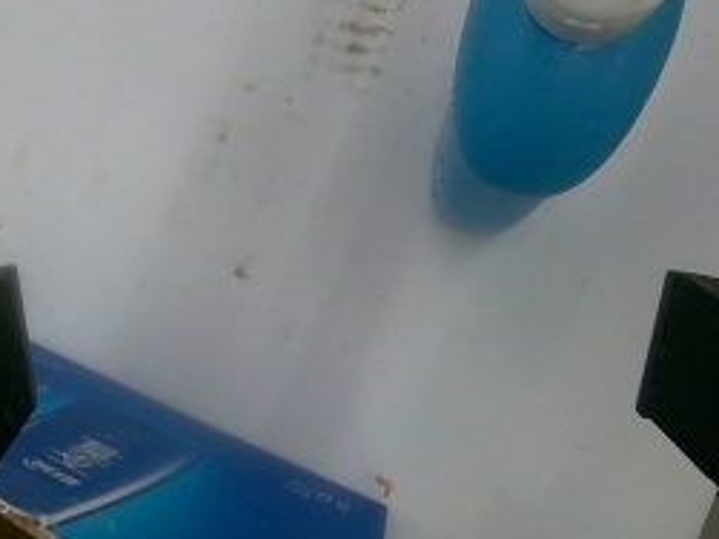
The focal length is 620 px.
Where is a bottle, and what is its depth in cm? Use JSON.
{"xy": [577, 1], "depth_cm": 13.6}
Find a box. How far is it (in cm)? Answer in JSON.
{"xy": [138, 514], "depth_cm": 22.2}
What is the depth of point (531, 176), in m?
0.173
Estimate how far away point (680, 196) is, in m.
0.301
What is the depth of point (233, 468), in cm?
29.7
